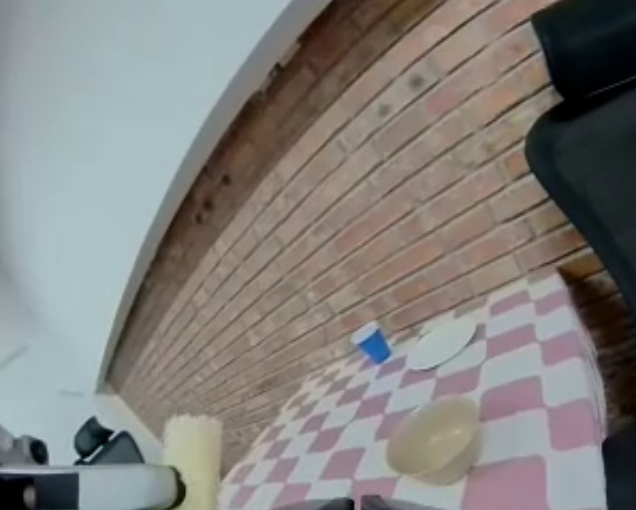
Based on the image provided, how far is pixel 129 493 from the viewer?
4.86 inches

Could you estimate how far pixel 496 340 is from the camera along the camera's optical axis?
18.84 inches

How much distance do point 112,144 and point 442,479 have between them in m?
1.198

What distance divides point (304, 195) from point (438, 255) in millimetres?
368

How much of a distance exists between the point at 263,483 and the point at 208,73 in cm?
88.1

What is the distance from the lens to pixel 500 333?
1.597 ft

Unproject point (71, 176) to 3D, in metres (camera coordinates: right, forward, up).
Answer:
(-0.970, 1.174, 0.354)

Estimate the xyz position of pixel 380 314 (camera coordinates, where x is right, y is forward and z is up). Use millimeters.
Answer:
(168, 846, -157)

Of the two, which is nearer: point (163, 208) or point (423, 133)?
point (423, 133)

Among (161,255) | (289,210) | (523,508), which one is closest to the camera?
(523,508)

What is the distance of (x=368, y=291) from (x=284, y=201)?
1.068 feet

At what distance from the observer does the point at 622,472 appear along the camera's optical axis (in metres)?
0.220

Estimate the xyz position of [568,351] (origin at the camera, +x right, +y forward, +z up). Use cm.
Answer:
(32.0, 33.1, -10.8)

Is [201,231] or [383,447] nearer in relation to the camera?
[383,447]

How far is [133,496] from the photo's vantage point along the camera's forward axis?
123 millimetres

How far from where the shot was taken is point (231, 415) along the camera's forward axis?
1.509 m

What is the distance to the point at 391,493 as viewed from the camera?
0.310 meters

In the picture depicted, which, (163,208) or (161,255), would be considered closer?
(163,208)

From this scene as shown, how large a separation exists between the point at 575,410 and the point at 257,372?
1.166 meters

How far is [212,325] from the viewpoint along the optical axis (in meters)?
1.275

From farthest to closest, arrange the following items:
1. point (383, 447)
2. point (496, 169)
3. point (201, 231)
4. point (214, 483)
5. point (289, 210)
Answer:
point (201, 231) > point (289, 210) > point (496, 169) > point (383, 447) > point (214, 483)

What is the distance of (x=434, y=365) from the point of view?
53.4 cm

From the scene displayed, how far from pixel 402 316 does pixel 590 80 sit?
642 mm
